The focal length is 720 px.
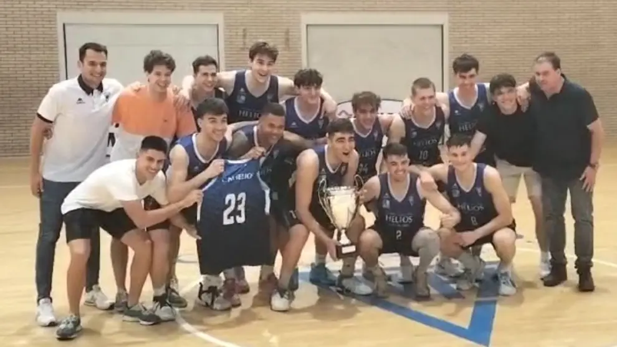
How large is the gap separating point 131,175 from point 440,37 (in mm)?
11847

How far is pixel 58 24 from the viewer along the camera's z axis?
13117mm

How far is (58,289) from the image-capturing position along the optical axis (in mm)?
5066

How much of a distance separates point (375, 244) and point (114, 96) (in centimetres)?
187

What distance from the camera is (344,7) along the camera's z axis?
14.4m

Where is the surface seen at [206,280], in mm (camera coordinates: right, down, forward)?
(-646, 677, 4594)

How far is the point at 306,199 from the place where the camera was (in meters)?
4.48

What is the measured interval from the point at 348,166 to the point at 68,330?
1925 millimetres

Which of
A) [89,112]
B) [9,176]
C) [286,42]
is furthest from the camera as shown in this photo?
[286,42]

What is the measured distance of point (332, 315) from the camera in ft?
14.4

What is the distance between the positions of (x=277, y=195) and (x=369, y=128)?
0.75 metres

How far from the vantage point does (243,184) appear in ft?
14.5

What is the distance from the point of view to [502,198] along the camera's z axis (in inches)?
182

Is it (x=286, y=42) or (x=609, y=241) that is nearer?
(x=609, y=241)

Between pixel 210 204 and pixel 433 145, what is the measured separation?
1.64 m

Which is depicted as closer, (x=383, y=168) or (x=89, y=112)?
(x=89, y=112)

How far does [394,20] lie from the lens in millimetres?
14586

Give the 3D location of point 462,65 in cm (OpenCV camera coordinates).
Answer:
(104, -73, 491)

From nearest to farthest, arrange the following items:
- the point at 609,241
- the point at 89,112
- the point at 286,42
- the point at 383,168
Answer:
the point at 89,112 < the point at 383,168 < the point at 609,241 < the point at 286,42

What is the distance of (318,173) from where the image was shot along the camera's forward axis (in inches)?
178

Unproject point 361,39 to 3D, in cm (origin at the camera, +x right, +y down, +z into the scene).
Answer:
(105, -267, 1450)

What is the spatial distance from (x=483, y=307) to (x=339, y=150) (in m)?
1.31

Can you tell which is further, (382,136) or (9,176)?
(9,176)
